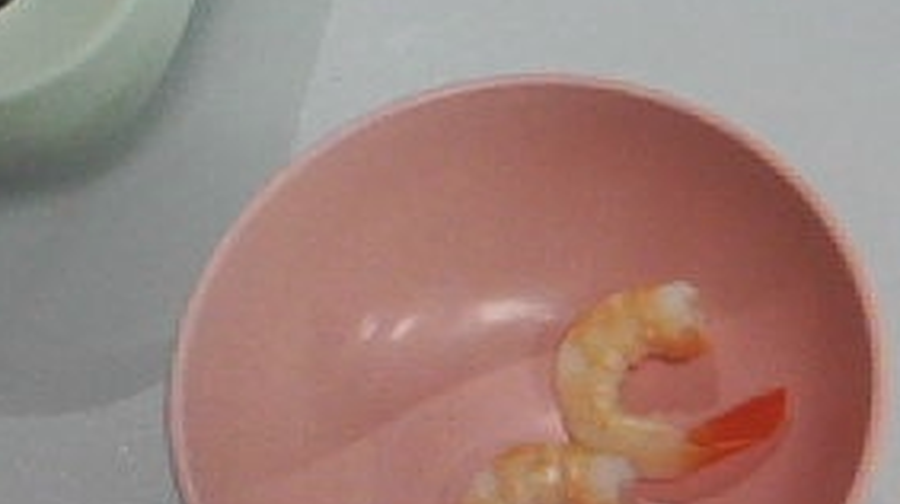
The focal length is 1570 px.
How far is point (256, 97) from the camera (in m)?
0.40
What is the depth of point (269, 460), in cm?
31.3
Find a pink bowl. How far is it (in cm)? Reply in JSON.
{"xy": [375, 320], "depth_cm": 34.0}
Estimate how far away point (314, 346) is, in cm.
32.9
